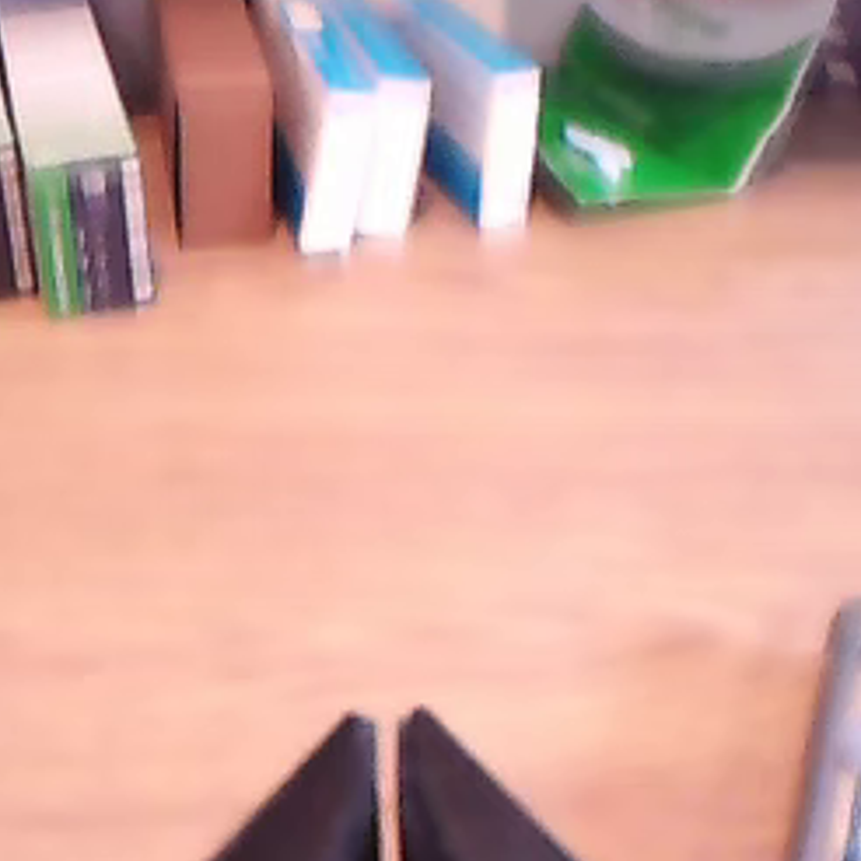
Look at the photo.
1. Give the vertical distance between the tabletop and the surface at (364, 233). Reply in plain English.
The surface at (364, 233) is 0.0 centimeters above the tabletop.
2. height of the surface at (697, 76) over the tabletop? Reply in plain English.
Relative to the tabletop, the height of the surface at (697, 76) is 2.3 centimeters.
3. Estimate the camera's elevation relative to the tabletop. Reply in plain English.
The lens's height over the tabletop is 22.0 centimeters.
